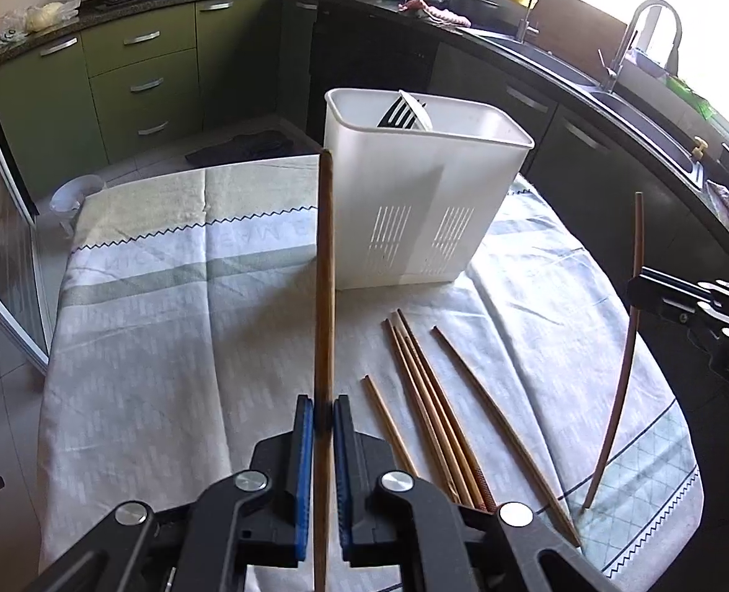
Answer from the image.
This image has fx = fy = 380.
the spot at (201, 457) to the spot at (147, 54) straight line (cm) ... 157
the spot at (265, 73) depth value (cm) ... 155
the spot at (170, 526) compared to the spot at (147, 54), nearer ... spot at (170, 526)
range to the spot at (206, 99) (cm) ... 146
depth reading for the spot at (548, 129) (cm) ... 82
Euclidean distance the spot at (387, 122) to the spot at (170, 526) (cm) ... 27
